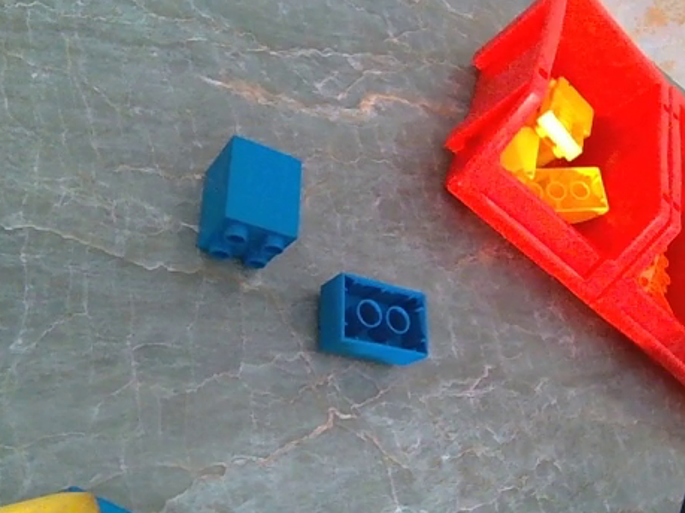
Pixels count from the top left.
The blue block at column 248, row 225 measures 0.040 m across.
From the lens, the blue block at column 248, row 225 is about 0.229 m away.
